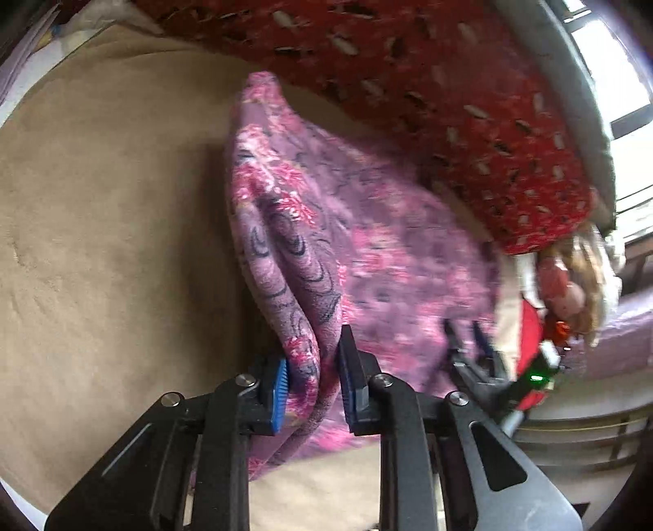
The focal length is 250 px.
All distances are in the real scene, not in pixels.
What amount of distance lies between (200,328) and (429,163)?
14.14 inches

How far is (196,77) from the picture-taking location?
191 millimetres

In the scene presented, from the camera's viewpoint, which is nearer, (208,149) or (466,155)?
(208,149)

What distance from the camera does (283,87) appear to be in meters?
0.25

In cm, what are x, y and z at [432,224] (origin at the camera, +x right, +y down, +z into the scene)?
(13.5, -5.1, 27.0)

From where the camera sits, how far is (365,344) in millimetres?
189

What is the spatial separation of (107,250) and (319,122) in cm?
25.1

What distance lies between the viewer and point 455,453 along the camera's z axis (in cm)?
4.5

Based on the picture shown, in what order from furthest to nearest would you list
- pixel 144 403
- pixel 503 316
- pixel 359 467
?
1. pixel 503 316
2. pixel 359 467
3. pixel 144 403

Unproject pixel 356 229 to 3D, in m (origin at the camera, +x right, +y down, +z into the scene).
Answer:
(0.032, -0.032, 0.205)

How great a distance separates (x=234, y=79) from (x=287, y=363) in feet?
0.96

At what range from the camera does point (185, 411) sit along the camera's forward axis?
0.06 meters

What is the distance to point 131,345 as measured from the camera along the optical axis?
12.9 centimetres

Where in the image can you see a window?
[612, 74]

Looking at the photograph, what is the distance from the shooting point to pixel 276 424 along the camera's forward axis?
2.58 inches

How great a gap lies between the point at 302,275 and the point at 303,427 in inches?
2.93

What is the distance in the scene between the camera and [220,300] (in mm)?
168

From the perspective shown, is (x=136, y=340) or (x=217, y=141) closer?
(x=136, y=340)
